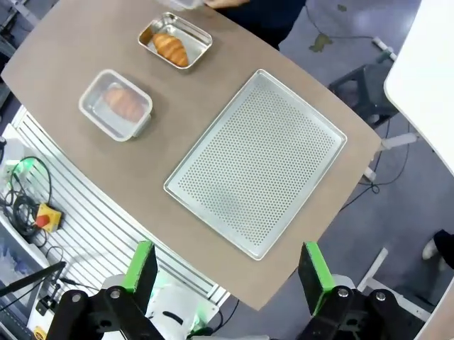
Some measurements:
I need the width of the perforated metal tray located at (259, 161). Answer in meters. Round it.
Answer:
0.41
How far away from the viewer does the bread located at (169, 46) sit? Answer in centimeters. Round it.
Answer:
60
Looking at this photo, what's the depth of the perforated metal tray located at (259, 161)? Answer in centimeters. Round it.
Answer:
64
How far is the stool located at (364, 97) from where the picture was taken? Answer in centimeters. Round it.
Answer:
117
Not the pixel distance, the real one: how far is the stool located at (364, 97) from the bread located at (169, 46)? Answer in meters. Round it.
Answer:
1.04
